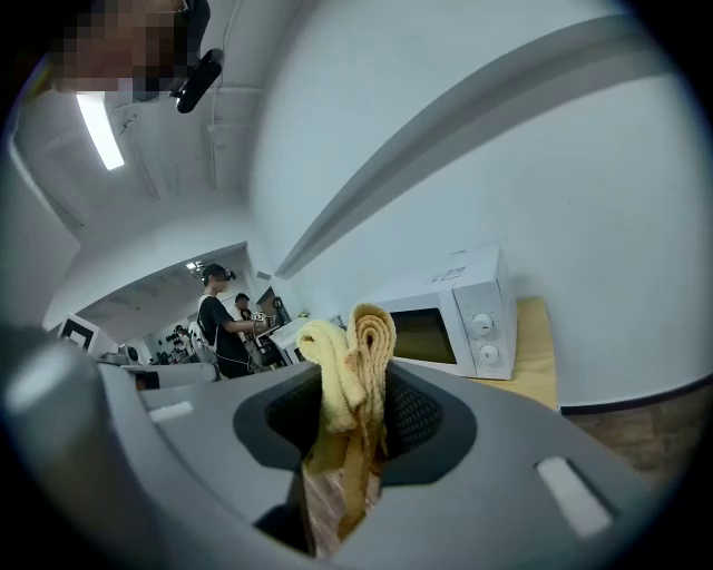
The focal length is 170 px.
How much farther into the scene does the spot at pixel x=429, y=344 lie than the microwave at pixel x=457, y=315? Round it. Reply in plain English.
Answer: Roughly 9 cm farther from the camera.
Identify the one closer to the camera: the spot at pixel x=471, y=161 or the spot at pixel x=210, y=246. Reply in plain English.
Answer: It looks like the spot at pixel x=471, y=161 is nearer.
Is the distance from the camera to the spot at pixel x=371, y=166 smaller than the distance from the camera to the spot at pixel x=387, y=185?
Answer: Yes.
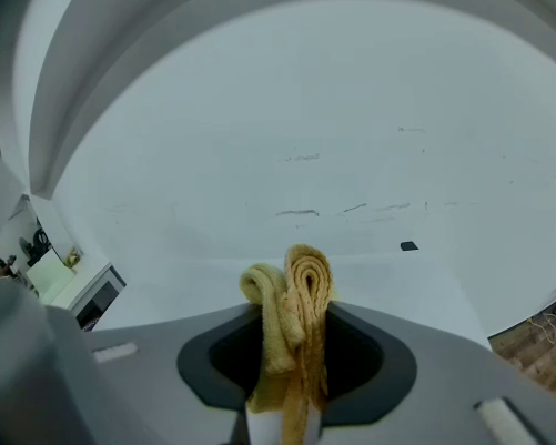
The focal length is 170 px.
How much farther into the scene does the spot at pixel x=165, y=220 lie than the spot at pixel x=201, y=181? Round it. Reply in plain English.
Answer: Roughly 9 cm farther from the camera.
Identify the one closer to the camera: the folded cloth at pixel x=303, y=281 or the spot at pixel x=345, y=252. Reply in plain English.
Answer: It looks like the folded cloth at pixel x=303, y=281 is nearer.
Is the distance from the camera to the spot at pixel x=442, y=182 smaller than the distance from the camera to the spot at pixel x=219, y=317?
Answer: No.
